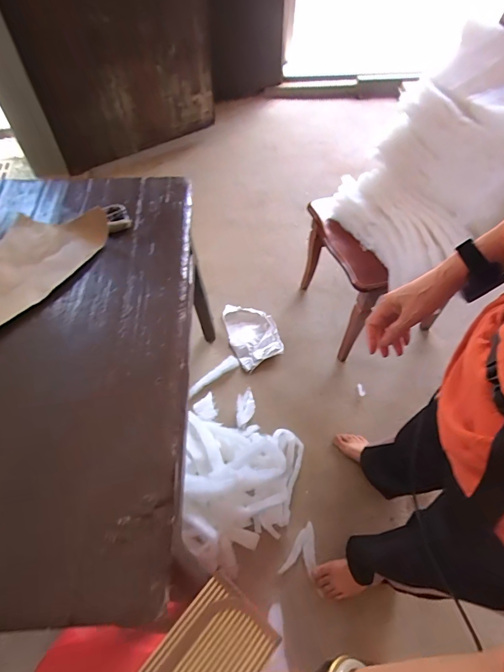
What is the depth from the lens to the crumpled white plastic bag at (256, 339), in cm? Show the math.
Edge pixels: (227, 305), (257, 366)
Physical size parallel to the image plane ≈ 26.9 cm
Size in pixels = √((257 − 227)² + (366 − 305)²) = 68 px
Focal length ≈ 380 px
Distance = focal length × physical size ÷ size in pixels = 380 × 26.9 ÷ 68 = 150.3 cm
